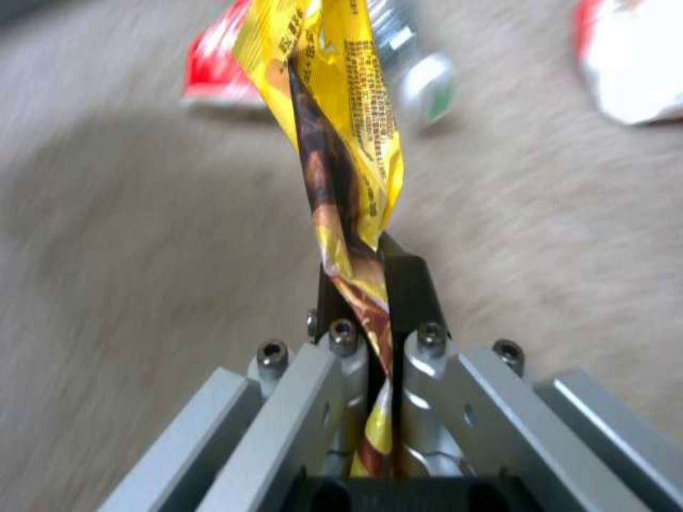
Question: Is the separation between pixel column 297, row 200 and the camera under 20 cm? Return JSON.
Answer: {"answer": false}

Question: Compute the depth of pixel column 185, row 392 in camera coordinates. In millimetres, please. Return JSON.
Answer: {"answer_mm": 198}

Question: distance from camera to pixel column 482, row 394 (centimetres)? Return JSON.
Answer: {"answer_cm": 7.3}

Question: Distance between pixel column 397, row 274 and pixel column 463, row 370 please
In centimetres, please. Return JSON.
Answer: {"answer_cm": 4.6}

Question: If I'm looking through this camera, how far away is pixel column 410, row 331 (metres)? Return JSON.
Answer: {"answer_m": 0.102}

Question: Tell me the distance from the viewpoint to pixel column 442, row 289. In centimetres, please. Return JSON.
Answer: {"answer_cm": 22.1}

